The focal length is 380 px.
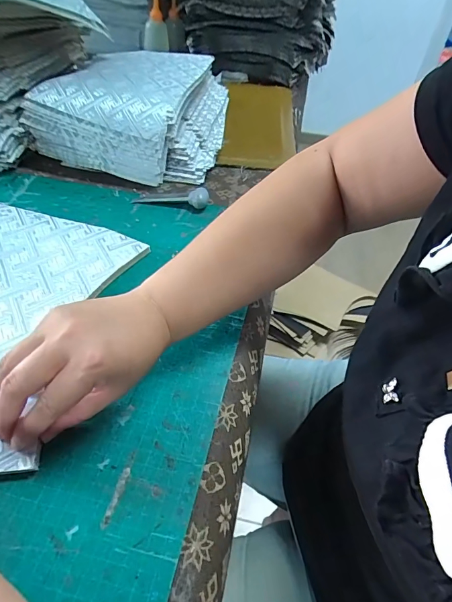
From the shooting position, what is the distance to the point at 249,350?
356 mm

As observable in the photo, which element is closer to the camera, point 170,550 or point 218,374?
point 170,550

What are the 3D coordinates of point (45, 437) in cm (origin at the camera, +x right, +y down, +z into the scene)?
(-12.6, 9.6, 26.4)

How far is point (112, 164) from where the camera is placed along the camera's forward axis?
21.39 inches

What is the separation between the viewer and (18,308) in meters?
0.355

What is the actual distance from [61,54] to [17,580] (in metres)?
0.709

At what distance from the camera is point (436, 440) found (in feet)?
0.473

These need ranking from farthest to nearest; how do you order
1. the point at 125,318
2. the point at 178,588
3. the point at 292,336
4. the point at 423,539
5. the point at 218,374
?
the point at 292,336
the point at 218,374
the point at 125,318
the point at 178,588
the point at 423,539

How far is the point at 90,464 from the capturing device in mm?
264

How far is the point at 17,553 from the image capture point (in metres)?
0.224

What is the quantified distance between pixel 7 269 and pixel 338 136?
0.348m

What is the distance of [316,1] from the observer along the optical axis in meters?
0.844

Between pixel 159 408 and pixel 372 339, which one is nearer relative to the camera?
pixel 372 339

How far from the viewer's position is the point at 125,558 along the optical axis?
22.4cm

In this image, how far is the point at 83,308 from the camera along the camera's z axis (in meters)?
0.273

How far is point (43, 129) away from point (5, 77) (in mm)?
82

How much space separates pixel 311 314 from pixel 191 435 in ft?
2.640

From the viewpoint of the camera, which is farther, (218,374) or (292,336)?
(292,336)

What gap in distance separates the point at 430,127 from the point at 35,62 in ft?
1.892

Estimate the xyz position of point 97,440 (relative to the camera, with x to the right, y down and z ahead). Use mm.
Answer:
(-94, 103, 276)

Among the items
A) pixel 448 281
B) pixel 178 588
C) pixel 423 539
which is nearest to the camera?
pixel 423 539

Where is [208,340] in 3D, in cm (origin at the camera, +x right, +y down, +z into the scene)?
(-1.6, 3.7, 34.9)

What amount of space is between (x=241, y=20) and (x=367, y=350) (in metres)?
0.898
